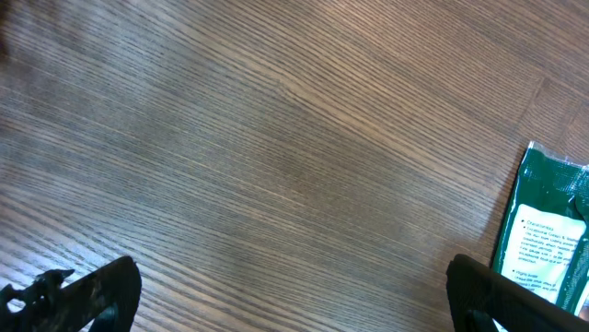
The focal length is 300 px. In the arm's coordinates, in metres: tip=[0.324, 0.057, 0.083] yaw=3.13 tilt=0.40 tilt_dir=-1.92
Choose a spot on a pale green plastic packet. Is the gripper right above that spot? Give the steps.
Pale green plastic packet: at (540, 258)
Where the gripper would land: (273, 207)
Offset right in the image ≈ 0.203 m
Offset up in the image ≈ -0.044 m
Image right, in the arm's axes = (cos(yaw), sin(yaw)) = (cos(3.13), sin(3.13)) = (-1.000, 0.012)
Image up, in the arm's axes = (-sin(yaw), cos(yaw)) = (-0.012, -1.000)
Move = offset right × image right + offset up × image up = 0.203 × (-1.000, 0.012) + (-0.044) × (-0.012, -1.000) = (-0.202, 0.046) m
Goal = tip + move = (0.324, 0.057) + (-0.202, 0.046) = (0.122, 0.103) m
Length of the move = √((-0.202)² + 0.046²) = 0.207 m
Lined up (within 0.02 m)? 0.207 ≥ 0.02, so no
